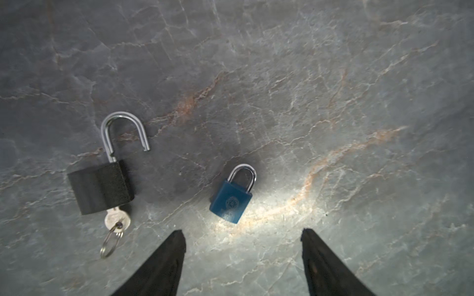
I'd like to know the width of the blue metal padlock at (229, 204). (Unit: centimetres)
Approximately 2.3 centimetres
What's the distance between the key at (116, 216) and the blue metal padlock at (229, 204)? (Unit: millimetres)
Approximately 82 millimetres
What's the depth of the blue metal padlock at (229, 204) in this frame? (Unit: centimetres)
Approximately 12.3 centimetres
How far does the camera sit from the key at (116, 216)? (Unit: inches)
Approximately 4.7 inches
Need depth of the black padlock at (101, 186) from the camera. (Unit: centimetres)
Approximately 11.0 centimetres
